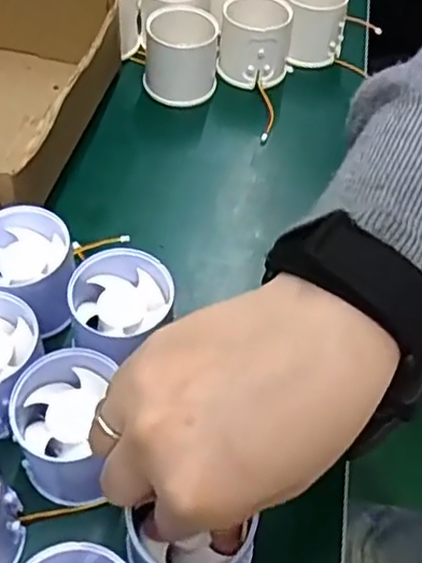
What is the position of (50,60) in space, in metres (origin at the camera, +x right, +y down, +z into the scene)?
(-0.127, -0.174, 0.506)

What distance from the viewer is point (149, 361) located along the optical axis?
0.226 m

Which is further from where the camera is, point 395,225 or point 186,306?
point 186,306

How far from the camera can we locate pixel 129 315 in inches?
13.03

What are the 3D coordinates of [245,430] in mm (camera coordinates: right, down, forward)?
(11, 45, 204)

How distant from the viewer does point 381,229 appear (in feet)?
0.721

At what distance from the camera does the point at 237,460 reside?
203 millimetres

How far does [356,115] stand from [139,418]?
171 mm

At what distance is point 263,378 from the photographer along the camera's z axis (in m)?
0.206

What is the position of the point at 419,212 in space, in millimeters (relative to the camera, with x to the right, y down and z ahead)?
(73, -24, 230)

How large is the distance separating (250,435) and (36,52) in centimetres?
40.8

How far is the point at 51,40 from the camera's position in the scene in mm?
497

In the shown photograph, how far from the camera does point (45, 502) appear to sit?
1.022ft

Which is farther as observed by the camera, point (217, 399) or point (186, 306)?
point (186, 306)

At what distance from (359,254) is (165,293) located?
0.466 feet

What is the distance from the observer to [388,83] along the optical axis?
0.904 ft

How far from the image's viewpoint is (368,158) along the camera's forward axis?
0.251 meters

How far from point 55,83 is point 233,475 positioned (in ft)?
1.252

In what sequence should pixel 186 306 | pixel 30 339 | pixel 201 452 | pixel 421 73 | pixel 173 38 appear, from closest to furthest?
pixel 201 452
pixel 421 73
pixel 30 339
pixel 186 306
pixel 173 38

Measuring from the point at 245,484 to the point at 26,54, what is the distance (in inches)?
16.52

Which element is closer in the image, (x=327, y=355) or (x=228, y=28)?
(x=327, y=355)

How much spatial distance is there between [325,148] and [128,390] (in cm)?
29.1

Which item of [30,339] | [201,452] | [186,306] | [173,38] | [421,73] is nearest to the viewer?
[201,452]
